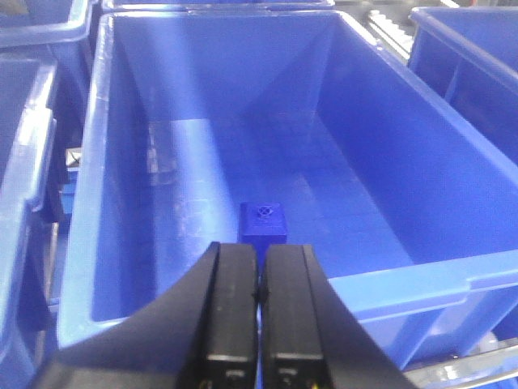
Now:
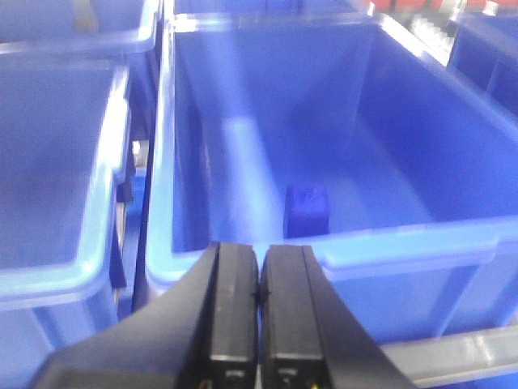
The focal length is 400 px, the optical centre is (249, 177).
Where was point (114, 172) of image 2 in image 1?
[27, 201]
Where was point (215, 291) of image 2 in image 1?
on the gripper
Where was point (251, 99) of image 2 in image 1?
[203, 97]
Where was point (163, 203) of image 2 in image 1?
[83, 246]
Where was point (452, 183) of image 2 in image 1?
[414, 196]
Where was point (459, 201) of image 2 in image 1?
[421, 215]
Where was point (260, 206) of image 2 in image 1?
[212, 220]
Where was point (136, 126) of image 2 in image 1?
[69, 129]
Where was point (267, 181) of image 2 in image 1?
[220, 191]
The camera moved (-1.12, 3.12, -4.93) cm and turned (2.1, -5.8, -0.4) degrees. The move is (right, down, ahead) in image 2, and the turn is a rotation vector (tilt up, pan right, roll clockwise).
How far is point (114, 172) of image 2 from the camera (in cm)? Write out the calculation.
Same point in image 1: (27, 201)
Lens distortion: small
With the camera's turn undone = (27, 201) rotated by (-2.1, 5.8, 0.4) degrees = (77, 213)
Disparity in y = 213 - 172 = 41 px
Pixels from centre = 213 - 177 = 36 px
Depth = (focal length * move down - pixels from centre * move ahead) / disparity = (400 * 3.12 - 36 * (-4.93)) / 41 = (1248 - (-177.48)) / 41 = 1425.48 / 41 = 34.8 cm
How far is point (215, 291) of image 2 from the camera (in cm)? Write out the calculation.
Same point in image 1: it moves with the camera, so can't triangulate
Depth by eye ≈ 9.7 cm
